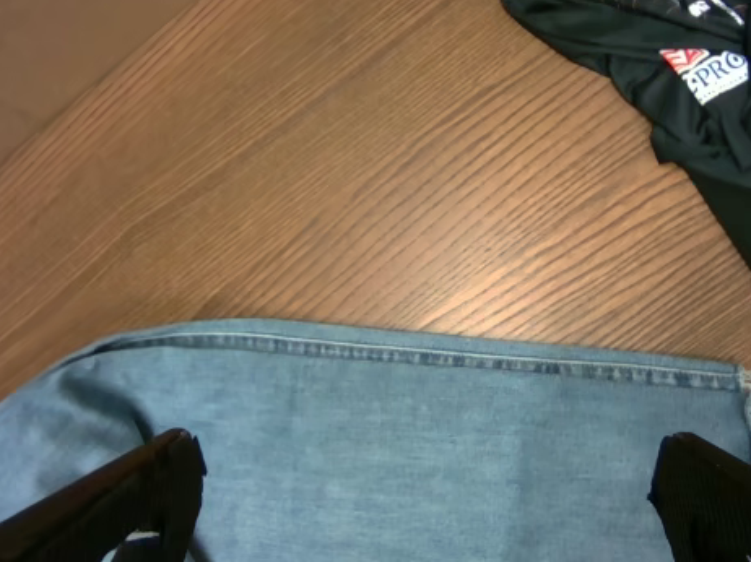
Is the denim at (405, 445) within a radius of 50 centimeters around the gripper fingertips?
Yes
